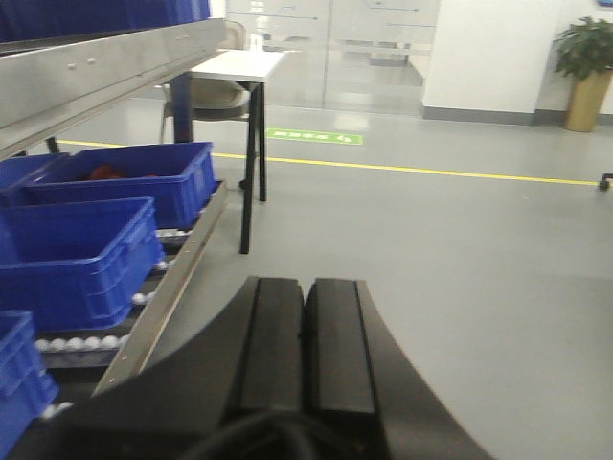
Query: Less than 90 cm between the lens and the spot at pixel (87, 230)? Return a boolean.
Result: False
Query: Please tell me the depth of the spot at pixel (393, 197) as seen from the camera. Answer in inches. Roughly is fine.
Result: 103 in, roughly.
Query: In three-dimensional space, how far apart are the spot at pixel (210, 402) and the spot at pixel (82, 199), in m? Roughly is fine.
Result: Close to 1.44 m.
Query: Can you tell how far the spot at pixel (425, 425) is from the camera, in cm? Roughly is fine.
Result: I'd estimate 8 cm.
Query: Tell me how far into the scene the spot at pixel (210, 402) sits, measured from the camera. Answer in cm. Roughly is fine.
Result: Around 7 cm.
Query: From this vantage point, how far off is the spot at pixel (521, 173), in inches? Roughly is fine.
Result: Around 121 in.
